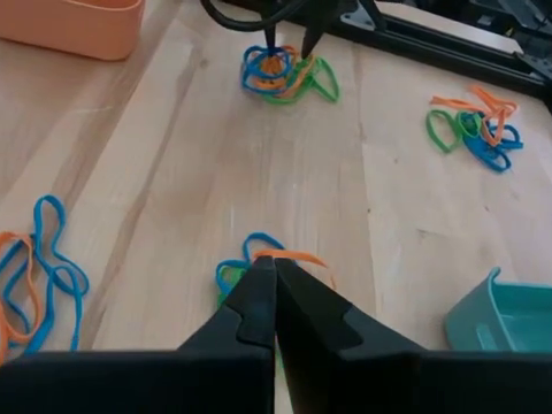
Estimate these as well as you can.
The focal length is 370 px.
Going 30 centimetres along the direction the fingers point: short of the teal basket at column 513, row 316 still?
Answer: nope
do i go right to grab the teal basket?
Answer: yep
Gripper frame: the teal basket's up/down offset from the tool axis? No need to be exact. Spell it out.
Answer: down by thirteen centimetres
